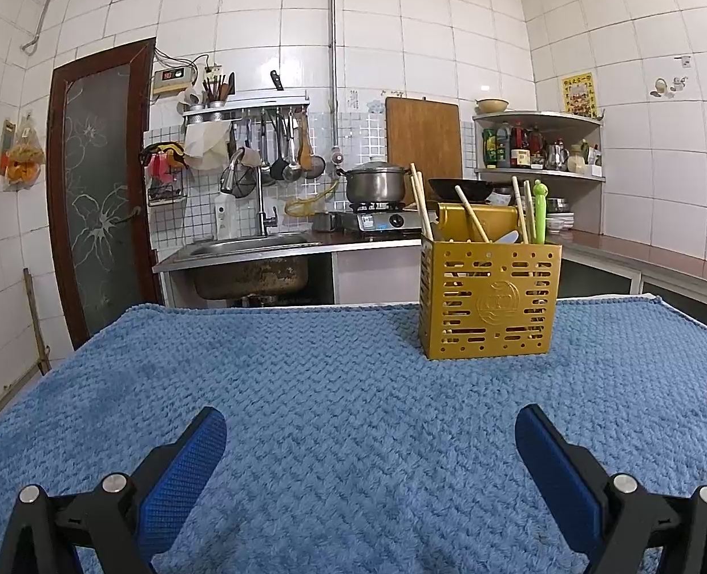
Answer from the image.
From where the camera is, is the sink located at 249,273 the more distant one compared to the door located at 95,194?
no
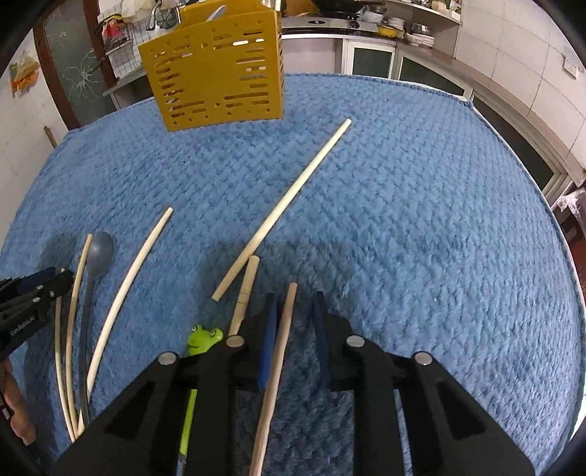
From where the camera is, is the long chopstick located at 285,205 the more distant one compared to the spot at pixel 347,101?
no
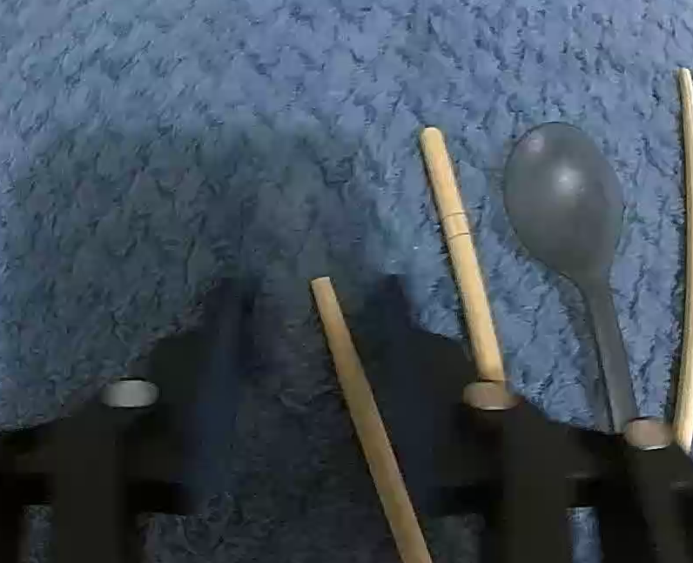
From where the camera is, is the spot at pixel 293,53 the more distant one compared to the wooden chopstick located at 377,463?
yes
